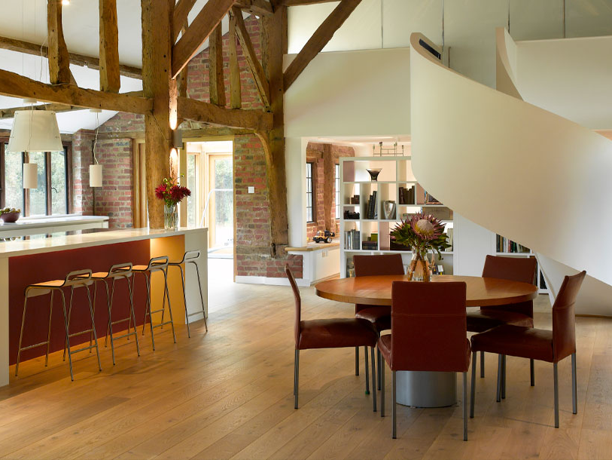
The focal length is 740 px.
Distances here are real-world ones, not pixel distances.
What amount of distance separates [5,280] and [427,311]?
302 cm

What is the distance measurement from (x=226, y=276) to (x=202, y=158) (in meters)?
3.44

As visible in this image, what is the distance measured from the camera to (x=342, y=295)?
4.45m

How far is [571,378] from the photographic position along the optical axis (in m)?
5.19

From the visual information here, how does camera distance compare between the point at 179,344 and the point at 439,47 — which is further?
the point at 439,47

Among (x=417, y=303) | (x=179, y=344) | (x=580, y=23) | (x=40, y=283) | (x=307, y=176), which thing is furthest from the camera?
(x=307, y=176)

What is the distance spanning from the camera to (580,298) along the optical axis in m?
7.89

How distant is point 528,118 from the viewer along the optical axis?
625cm

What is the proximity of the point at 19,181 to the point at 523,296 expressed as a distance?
31.2ft

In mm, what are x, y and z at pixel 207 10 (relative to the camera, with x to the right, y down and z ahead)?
(-1067, -2374, 7975)

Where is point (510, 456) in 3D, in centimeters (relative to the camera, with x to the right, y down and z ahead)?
(104, 115, 385)

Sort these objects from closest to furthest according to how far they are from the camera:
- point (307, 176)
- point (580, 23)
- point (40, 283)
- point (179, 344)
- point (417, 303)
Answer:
point (417, 303)
point (40, 283)
point (179, 344)
point (580, 23)
point (307, 176)

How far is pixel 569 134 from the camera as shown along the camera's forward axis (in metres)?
6.35

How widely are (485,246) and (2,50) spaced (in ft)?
21.6

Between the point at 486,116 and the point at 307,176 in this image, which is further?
the point at 307,176

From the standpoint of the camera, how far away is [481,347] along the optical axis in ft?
14.9

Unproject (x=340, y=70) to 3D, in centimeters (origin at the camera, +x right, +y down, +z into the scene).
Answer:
(47, -220, 1027)

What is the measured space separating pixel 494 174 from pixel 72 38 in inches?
230

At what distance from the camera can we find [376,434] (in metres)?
4.18

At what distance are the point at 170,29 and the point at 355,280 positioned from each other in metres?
4.02

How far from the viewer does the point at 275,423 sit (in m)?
4.36

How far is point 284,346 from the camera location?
6.52 m

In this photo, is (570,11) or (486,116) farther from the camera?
(570,11)
